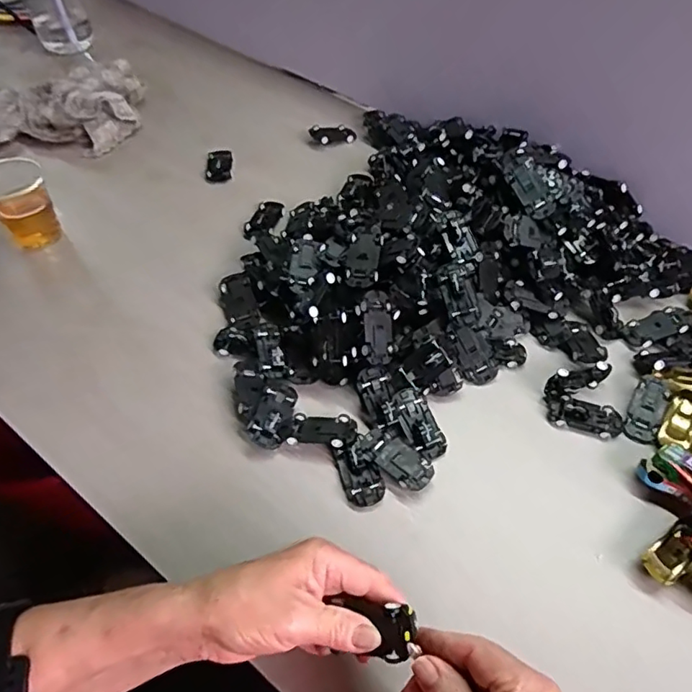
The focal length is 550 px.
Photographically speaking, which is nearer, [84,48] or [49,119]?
[49,119]

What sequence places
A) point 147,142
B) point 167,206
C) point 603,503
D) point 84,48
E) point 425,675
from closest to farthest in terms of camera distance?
point 425,675
point 603,503
point 167,206
point 147,142
point 84,48

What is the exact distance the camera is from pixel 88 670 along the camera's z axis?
31.3 cm

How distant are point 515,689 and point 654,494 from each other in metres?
0.238

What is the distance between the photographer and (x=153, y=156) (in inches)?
29.61

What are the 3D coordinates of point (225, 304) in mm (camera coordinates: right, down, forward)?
(-118, -41, 571)

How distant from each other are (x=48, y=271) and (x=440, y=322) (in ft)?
1.410

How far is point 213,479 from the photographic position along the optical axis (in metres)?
0.455

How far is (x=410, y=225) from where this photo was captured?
524mm

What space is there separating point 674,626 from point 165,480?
1.327ft

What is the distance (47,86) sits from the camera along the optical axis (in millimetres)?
758

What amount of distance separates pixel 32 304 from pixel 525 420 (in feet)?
1.698

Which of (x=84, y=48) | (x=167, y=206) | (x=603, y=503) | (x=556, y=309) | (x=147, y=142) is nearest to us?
(x=603, y=503)

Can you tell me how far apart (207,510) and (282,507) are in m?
0.059

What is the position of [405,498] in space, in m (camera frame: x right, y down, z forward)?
(0.050, 0.125, 0.438)

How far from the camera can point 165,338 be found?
56.4cm

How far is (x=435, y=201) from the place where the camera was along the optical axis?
546 millimetres

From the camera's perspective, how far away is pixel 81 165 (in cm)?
74.2

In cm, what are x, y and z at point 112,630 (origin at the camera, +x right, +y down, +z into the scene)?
(-12.9, 16.0, 31.2)

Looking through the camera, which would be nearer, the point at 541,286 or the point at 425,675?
the point at 425,675

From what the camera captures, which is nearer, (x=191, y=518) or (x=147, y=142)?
(x=191, y=518)

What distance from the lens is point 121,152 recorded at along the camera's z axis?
0.756 metres

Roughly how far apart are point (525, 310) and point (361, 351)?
0.174 m
